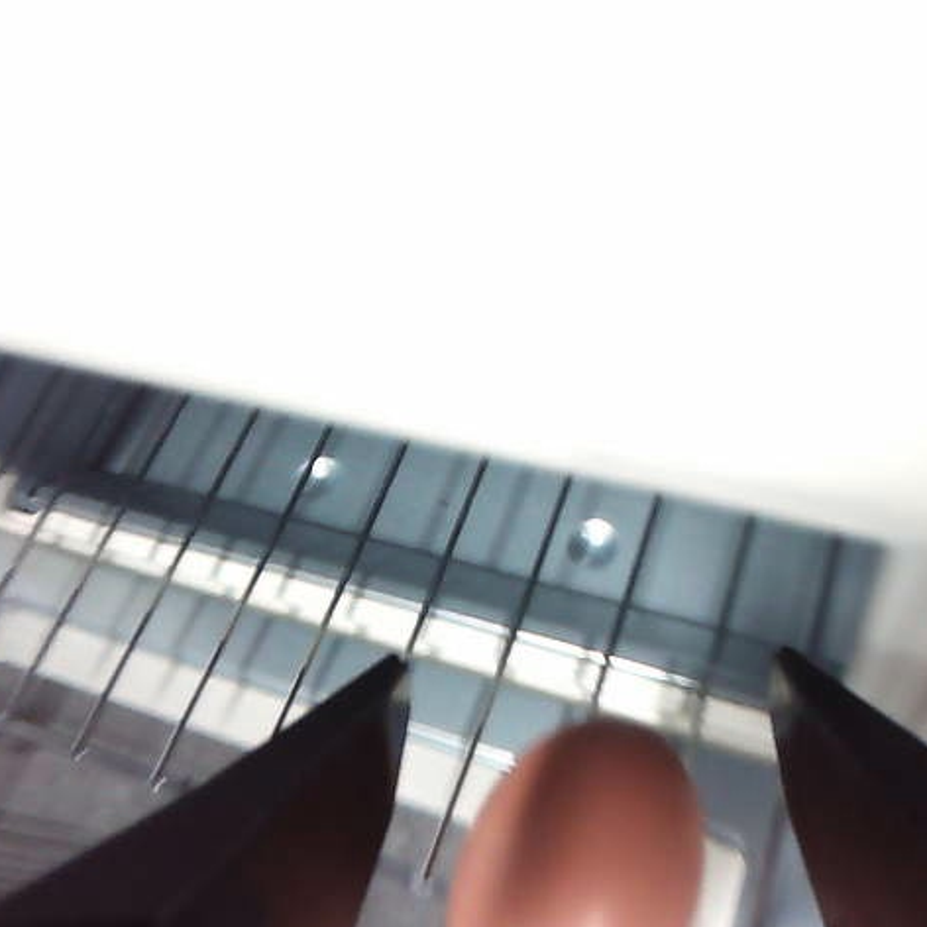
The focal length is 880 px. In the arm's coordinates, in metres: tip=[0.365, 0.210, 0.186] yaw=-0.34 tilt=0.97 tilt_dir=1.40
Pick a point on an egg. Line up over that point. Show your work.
Egg: pixel (546, 829)
Spot straight below the gripper: (594, 681)
Offset right in the picture ≈ -0.003 m
Offset up in the picture ≈ -0.020 m
Picture right, in the arm's axes = (cos(yaw), sin(yaw)) = (cos(-0.34), sin(-0.34)) = (0.943, -0.333)
Picture up, in the arm's axes = (-sin(yaw), cos(yaw)) = (0.333, 0.943)
Move = offset right × picture right + offset up × picture up = -0.003 × (0.943, -0.333) + (-0.020) × (0.333, 0.943) = (-0.009, -0.018) m
Target = tip + move = (0.365, 0.210) + (-0.009, -0.018) = (0.356, 0.192) m
Distance to move = √((-0.009)² + (-0.018)²) = 0.02012 m
Lined up before the move (within 0.02 m)? 0.02012 ≥ 0.02, so no
